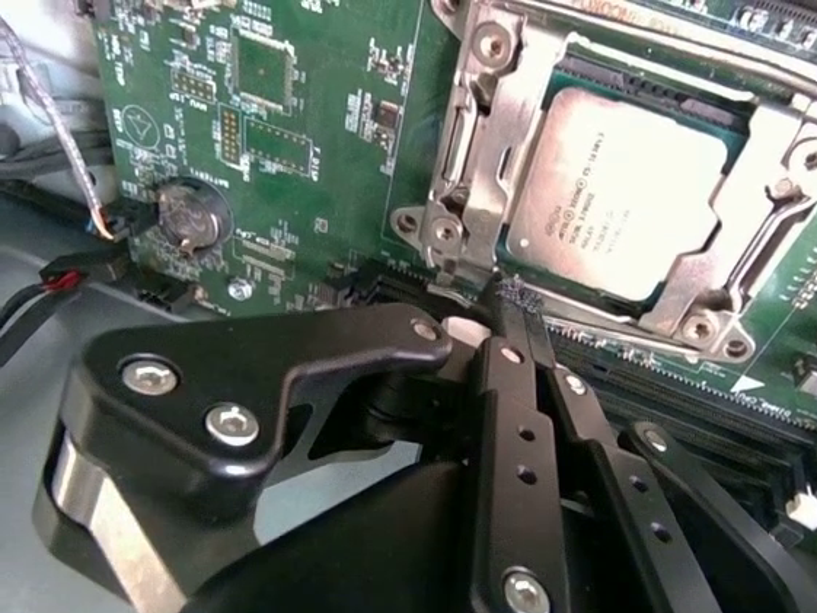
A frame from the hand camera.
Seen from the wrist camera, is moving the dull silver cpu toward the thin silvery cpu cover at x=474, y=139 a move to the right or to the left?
left
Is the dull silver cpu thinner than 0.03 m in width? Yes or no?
no
